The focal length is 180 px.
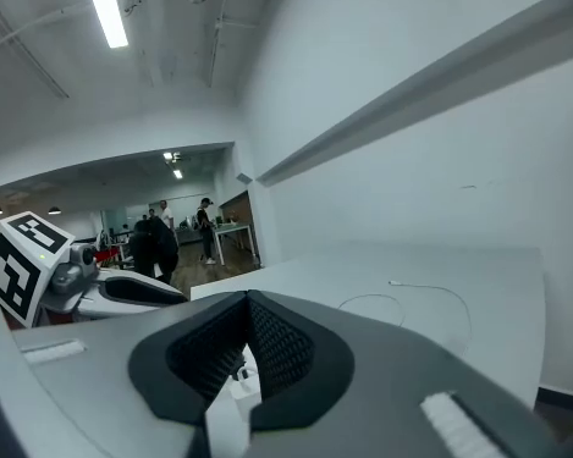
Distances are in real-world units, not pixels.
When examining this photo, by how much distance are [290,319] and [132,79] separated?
3.578 metres

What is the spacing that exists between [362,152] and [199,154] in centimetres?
495.4

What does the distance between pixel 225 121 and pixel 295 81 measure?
5.709ft

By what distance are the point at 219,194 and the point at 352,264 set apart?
492.0 centimetres

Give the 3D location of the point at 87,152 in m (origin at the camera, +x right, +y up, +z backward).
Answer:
(-2.930, 1.060, -1.591)

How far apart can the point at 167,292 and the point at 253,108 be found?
2.577 m

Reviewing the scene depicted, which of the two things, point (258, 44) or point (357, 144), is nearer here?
point (357, 144)

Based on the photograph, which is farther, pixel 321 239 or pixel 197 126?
pixel 197 126

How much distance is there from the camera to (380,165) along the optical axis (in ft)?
3.400

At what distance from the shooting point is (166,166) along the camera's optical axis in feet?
14.429

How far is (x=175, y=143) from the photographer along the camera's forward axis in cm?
220.6

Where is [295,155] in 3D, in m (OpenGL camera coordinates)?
(0.097, 0.700, -1.682)

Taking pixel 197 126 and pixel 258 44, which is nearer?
pixel 258 44

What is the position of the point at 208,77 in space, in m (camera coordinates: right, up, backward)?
(-1.196, 2.452, -2.176)

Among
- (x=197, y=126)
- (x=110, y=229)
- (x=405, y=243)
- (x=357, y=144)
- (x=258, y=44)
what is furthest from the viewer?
(x=110, y=229)

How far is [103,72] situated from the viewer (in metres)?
1.161

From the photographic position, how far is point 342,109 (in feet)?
3.157

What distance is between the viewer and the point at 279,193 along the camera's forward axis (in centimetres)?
243.1

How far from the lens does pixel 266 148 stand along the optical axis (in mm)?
2074

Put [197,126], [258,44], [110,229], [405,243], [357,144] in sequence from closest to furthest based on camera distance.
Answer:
[405,243], [357,144], [258,44], [197,126], [110,229]

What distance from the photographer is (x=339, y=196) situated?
4.694 ft

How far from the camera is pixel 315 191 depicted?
169.3 cm

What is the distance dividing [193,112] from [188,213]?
10.761 feet
